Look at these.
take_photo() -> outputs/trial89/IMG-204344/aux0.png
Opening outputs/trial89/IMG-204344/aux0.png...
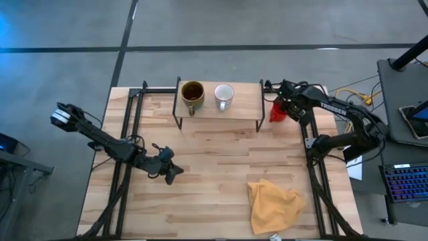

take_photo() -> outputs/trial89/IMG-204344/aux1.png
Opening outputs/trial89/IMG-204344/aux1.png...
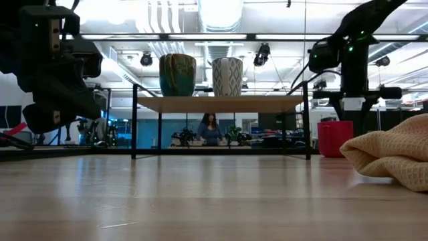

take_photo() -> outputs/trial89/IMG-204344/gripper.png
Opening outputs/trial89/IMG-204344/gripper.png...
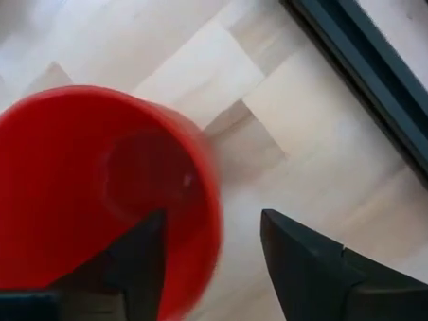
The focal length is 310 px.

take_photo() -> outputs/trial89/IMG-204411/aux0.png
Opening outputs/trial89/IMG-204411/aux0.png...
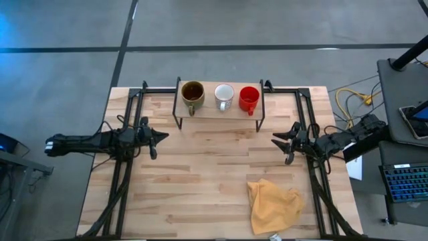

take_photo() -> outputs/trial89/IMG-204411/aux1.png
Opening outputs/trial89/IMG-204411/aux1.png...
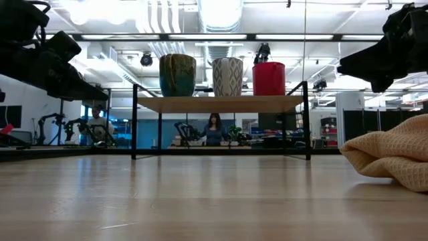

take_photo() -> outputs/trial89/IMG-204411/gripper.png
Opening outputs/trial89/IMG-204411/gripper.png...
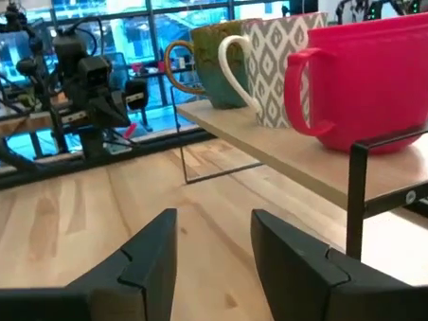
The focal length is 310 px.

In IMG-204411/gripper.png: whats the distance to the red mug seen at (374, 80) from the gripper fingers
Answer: 0.162 m
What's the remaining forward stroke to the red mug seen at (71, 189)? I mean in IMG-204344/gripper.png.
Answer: 0.054 m
